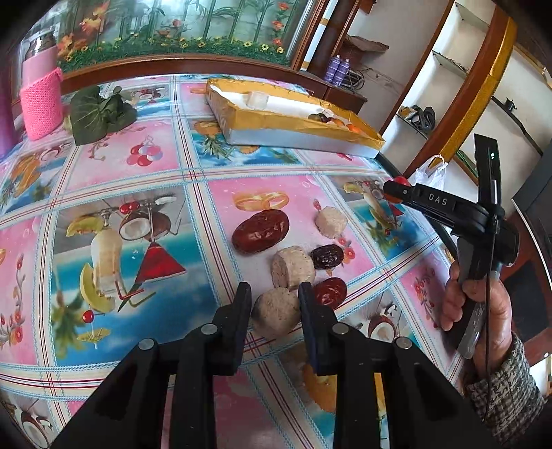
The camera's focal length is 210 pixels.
Query: what is distance of the point at (133, 206) to the camera
Answer in inches.
Result: 5.6 inches.
Query: how far away is the point at (287, 91) from the camera in this shot
Answer in inches.
Result: 14.5 inches.
Query: What is the depth value of the point at (250, 296), in inches?
Result: 4.4 inches.
